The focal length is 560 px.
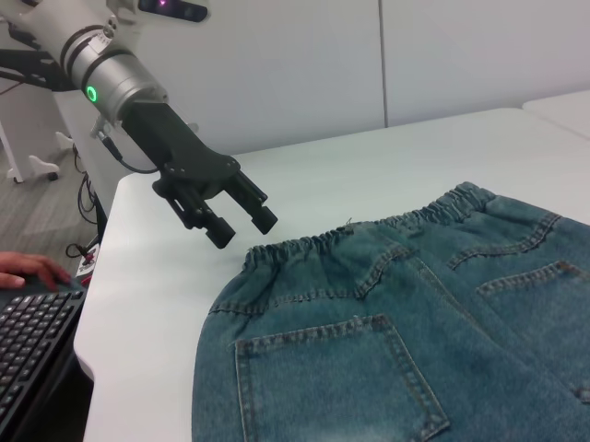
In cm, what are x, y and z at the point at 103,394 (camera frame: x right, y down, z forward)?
(-13.7, 12.0, 39.1)

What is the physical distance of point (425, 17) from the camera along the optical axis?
29.88 inches

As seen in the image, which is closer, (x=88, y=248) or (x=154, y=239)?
(x=154, y=239)

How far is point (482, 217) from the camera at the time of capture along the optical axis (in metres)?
0.527

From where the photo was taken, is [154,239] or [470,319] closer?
[470,319]

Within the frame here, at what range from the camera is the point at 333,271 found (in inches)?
18.92

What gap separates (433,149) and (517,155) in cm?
10.2

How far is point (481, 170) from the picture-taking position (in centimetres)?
63.9

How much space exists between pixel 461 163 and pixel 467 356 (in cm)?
34.5

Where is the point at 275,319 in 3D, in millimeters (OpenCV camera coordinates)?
(-20, 75, 429)

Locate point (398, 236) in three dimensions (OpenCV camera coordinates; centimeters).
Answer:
(8.9, 1.3, 51.2)

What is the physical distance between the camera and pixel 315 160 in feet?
2.423

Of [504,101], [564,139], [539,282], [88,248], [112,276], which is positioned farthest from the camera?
[88,248]

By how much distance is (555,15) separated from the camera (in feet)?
2.605

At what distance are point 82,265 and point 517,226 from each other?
1.937 meters

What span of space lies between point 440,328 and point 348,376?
0.253ft

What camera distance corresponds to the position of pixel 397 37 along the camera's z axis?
764 millimetres

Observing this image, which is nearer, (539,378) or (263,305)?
(539,378)

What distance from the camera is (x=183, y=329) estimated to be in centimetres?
44.5

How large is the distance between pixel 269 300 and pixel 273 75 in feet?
1.327

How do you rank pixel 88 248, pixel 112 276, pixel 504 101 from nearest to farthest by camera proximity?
1. pixel 112 276
2. pixel 504 101
3. pixel 88 248

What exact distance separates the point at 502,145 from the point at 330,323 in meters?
0.402

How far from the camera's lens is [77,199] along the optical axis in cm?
271.3
